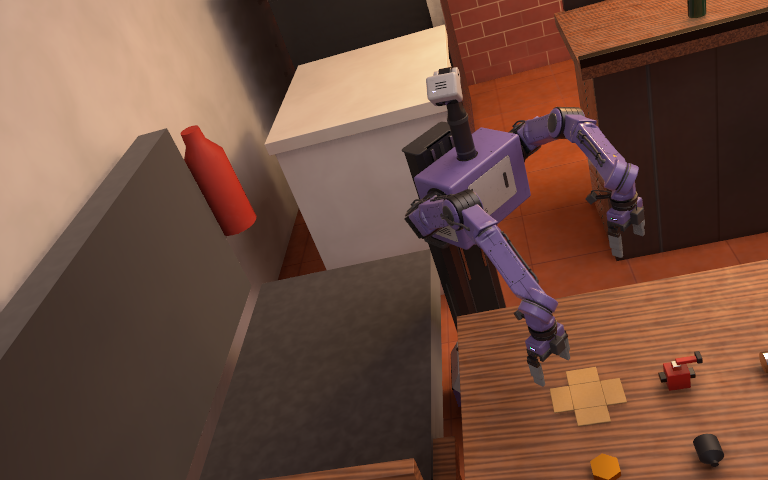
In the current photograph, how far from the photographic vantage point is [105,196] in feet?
7.246

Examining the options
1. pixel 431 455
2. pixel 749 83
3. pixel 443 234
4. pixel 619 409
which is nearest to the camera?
pixel 619 409

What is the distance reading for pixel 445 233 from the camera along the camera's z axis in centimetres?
213.4

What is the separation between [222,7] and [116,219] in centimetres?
230.6

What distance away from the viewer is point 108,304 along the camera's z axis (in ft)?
6.610

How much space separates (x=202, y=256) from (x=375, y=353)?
2.657 feet

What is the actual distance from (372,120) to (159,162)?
35.24 inches

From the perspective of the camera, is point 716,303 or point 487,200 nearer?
point 716,303

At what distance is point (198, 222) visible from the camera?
2673mm

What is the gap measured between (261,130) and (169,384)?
2308 millimetres

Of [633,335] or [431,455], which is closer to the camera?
[633,335]

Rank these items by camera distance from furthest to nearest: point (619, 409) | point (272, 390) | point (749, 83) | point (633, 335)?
point (749, 83)
point (272, 390)
point (633, 335)
point (619, 409)

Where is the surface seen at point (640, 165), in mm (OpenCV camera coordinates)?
(1130, -328, 2903)

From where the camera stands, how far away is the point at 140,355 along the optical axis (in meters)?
2.117

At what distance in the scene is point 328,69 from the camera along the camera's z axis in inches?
136.84

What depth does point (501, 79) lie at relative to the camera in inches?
209.38

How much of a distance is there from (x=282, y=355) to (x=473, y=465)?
1.141 metres

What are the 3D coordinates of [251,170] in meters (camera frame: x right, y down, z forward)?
(-0.788, -0.413, 3.920)

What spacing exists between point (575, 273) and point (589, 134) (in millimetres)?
1574

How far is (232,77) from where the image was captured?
3934 millimetres

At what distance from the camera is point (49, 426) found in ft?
5.531

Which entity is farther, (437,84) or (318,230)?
(318,230)

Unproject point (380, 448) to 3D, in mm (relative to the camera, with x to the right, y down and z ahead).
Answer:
(-11, 659, 2082)
